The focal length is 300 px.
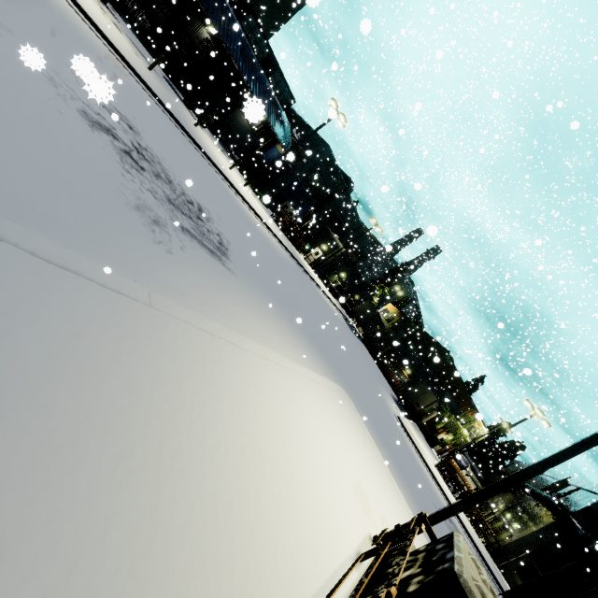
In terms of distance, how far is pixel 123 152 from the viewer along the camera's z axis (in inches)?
303

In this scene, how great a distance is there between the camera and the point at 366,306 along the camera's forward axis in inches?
1569

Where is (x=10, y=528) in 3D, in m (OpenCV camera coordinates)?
(-1.78, 1.42, 1.85)

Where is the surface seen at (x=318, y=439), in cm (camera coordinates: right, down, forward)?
(45, 328, 698)

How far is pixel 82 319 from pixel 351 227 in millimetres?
47331

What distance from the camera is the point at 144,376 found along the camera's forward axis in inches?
137

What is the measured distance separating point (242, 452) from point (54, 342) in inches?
107

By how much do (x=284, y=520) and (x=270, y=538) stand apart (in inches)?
18.9

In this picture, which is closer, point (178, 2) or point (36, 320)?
point (36, 320)

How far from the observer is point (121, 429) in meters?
2.86

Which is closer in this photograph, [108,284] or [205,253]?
[108,284]

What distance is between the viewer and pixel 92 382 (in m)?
2.88

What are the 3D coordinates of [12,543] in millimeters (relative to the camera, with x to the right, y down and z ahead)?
(-1737, 1482, 1813)

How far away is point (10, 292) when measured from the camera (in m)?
2.70

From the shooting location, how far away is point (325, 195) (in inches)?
1613

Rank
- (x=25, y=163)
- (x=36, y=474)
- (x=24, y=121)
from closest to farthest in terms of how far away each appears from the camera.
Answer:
(x=36, y=474), (x=25, y=163), (x=24, y=121)

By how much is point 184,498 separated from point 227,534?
0.66 meters

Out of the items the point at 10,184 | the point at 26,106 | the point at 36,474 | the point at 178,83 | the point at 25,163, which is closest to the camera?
the point at 36,474

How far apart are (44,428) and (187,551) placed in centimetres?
165

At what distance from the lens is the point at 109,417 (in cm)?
283

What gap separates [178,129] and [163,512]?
18466 millimetres

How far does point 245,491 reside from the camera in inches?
151

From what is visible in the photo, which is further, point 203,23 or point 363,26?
point 203,23
